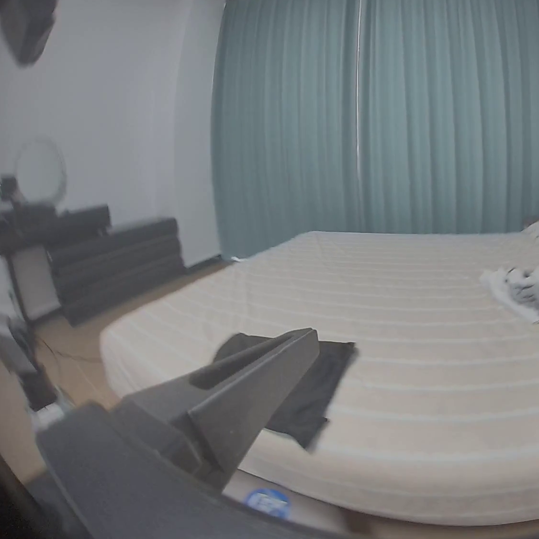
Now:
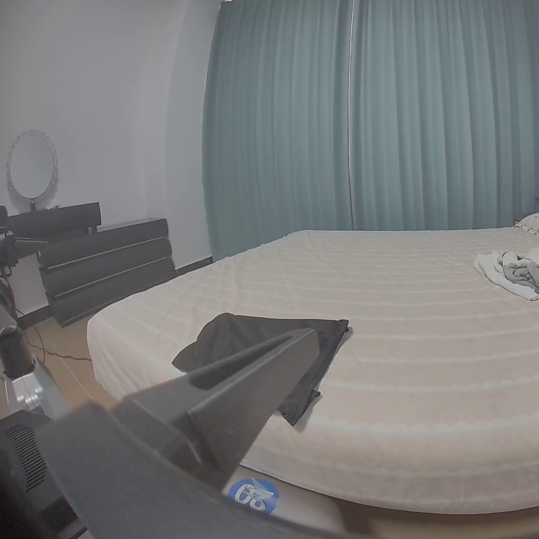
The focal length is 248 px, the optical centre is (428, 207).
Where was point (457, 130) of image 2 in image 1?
[467, 131]
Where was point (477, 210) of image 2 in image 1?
[487, 212]
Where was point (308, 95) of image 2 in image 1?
[315, 95]
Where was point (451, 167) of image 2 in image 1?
[460, 169]
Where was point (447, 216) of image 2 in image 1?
[455, 217]
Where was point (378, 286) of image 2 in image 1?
[385, 301]
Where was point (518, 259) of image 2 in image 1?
[524, 277]
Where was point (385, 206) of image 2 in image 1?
[393, 206]
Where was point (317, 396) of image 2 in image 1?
[326, 421]
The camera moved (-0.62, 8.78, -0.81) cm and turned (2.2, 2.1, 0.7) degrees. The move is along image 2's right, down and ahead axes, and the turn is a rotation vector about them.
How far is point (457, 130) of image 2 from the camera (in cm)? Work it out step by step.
Match in image 1: (467, 131)
Lens distortion: small
With the camera's turn undone = (467, 131) rotated by (-2.2, -2.1, -0.7) degrees = (457, 141)
Parallax in y = 141 - 130 = 11 px
Pixels from centre = 141 - 207 = -66 px
Depth = (focal length * move down - pixels from centre * move ahead) / parallax = (248 * 8.78 - (-66) * (-0.81)) / 11 = (2177.44 - 53.46) / 11 = 2123.98 / 11 = 193.1 cm
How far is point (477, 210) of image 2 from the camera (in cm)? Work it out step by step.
Match in image 1: (487, 212)
Lens distortion: small
With the camera's turn undone = (487, 212) rotated by (-2.2, -2.1, -0.7) degrees = (478, 221)
Parallax in y = 221 - 210 = 11 px
Pixels from centre = 221 - 207 = 14 px
Depth = (focal length * move down - pixels from centre * move ahead) / parallax = (248 * 8.78 - 14 * (-0.81)) / 11 = (2177.44 - (-11.34)) / 11 = 2188.78 / 11 = 199.0 cm
